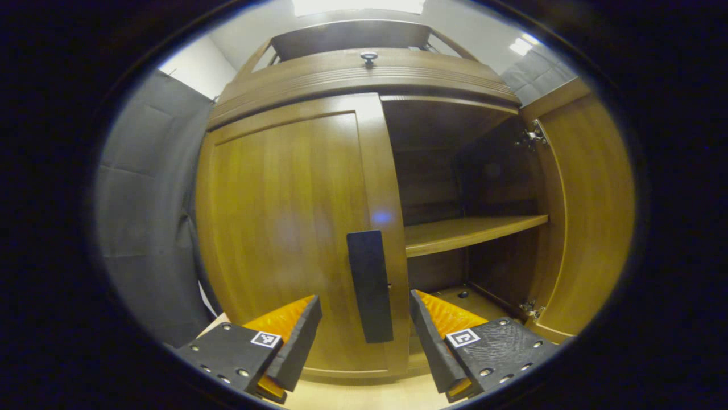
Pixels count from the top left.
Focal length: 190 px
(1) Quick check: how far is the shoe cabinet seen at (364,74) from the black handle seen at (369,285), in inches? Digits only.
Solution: 6.3
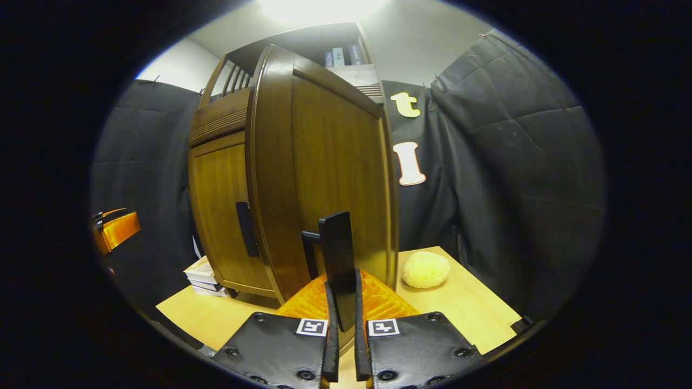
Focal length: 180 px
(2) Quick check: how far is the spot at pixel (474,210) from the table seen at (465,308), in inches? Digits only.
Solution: 26.0
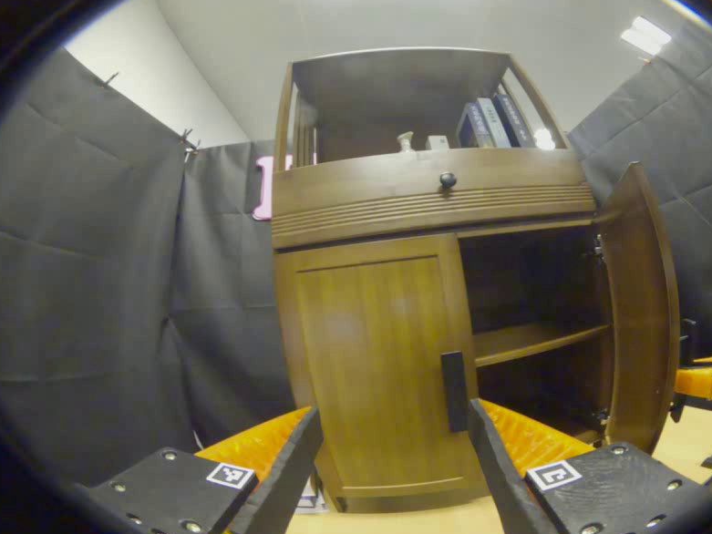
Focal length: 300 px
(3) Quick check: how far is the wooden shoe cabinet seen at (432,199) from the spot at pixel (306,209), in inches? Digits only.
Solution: 3.8
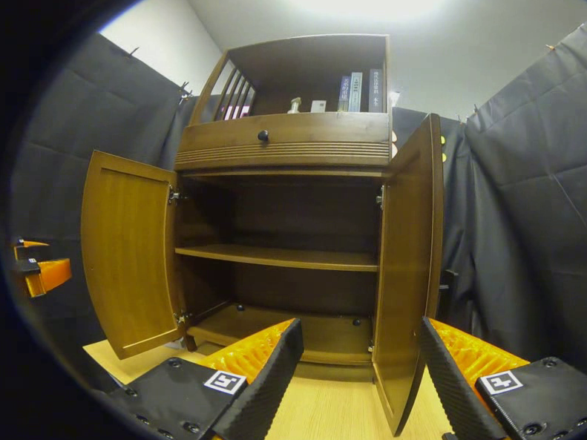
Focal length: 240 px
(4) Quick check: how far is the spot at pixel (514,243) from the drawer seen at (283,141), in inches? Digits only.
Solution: 38.2
